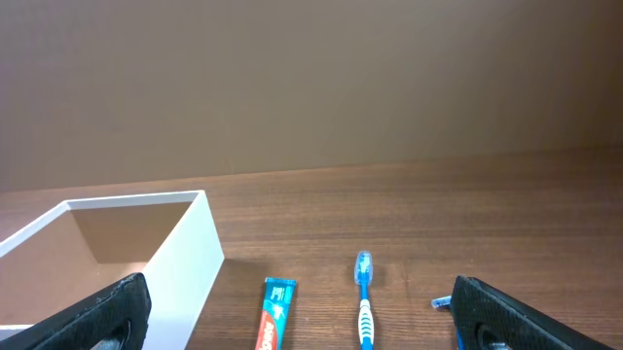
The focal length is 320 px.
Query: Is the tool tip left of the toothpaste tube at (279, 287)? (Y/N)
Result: N.
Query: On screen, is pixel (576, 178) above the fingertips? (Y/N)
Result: Y.
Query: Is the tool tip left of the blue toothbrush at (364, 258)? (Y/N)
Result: Y.
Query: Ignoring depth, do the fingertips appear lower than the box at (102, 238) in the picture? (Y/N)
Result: Y.
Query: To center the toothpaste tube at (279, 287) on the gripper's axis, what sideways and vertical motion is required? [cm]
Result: Left: 3.2 centimeters, down: 17.8 centimeters.
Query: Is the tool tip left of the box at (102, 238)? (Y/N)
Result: N.
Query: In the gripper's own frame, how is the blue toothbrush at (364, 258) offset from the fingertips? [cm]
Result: Right: 6.0 centimeters, down: 15.5 centimeters, forward: 20.4 centimeters.
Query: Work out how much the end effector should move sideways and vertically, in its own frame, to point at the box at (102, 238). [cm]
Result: Left: 26.4 centimeters, down: 17.0 centimeters.
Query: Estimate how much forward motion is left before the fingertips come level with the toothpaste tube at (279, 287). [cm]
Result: About 18.4 centimeters.
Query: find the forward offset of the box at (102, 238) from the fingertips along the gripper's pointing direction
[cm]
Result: About 25.5 centimeters.
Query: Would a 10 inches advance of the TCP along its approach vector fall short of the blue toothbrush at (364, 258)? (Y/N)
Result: N.
